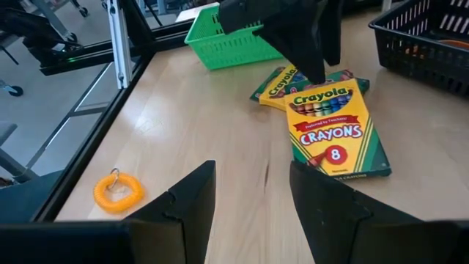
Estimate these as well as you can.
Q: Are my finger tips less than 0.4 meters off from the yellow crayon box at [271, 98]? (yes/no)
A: yes
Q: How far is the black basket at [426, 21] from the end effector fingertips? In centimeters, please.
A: about 30.6 centimeters
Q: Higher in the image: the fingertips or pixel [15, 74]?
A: pixel [15, 74]
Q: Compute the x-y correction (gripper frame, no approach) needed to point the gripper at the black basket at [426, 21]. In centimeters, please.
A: right: 21.2 centimeters and up: 7.8 centimeters
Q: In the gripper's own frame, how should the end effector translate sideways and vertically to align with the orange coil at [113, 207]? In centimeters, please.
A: left: 13.1 centimeters and down: 9.9 centimeters
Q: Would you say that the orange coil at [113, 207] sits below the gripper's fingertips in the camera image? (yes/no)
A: yes
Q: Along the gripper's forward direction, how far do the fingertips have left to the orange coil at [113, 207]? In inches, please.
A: about 3.8 inches
